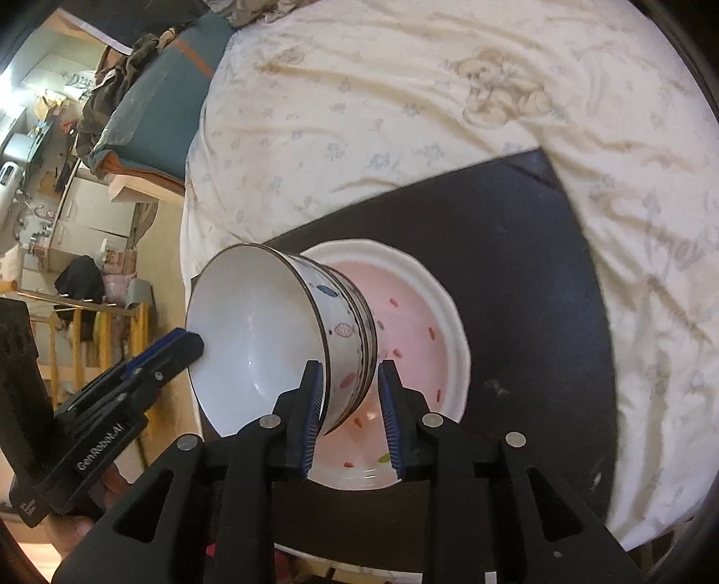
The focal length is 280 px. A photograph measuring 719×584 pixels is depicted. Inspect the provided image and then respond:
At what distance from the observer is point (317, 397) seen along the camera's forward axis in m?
0.10

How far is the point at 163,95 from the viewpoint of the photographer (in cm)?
38.2

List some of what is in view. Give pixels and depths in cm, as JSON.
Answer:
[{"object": "pink plate", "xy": [414, 332], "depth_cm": 20.1}]

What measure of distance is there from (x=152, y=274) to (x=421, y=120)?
1885 mm

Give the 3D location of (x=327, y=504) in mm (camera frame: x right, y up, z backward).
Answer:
(-23, -216, -233)

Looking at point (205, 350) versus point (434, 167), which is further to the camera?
point (434, 167)

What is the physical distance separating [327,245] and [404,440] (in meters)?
0.17

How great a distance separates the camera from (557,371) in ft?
0.54

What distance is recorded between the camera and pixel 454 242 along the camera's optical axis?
0.714ft

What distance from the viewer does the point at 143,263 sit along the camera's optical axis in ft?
5.42

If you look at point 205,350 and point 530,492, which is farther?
point 205,350

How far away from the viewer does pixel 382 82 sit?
27.0 cm

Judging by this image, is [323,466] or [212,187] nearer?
[323,466]

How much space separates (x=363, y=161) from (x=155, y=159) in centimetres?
41.9

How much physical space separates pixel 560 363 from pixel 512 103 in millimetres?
256

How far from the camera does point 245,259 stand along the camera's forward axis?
145mm

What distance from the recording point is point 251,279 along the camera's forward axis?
0.506ft

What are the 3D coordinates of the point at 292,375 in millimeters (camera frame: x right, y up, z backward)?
(-34, -46, -158)
